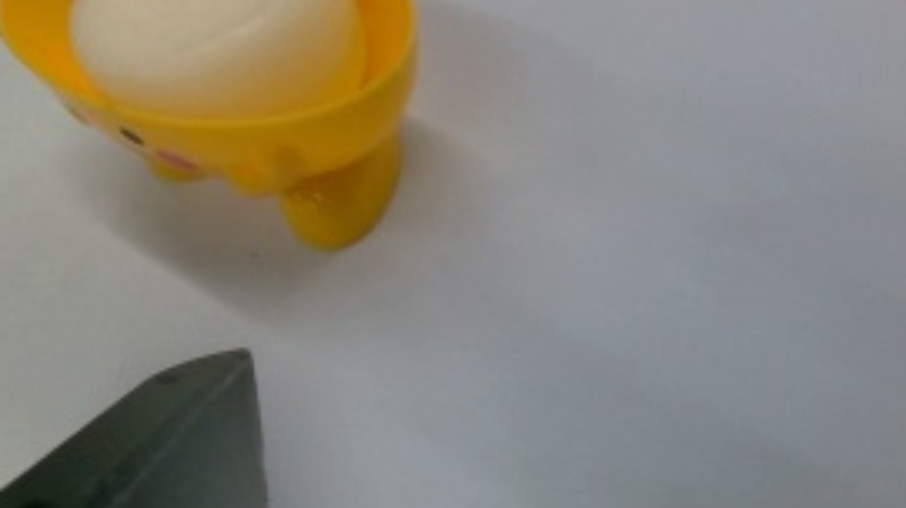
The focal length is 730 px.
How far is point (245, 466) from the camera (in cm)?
8.9
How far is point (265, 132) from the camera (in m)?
0.154
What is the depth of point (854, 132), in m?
0.194
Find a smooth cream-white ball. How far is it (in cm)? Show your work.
Pixel: (215, 21)
Edge pixels: (71, 25), (359, 25)
Apparent span = 359 - 71 = 288 px
True span: about 6.6 cm
Depth = focal length * true span / apparent span = 730 * 6.6 / 288 = 16.7 cm
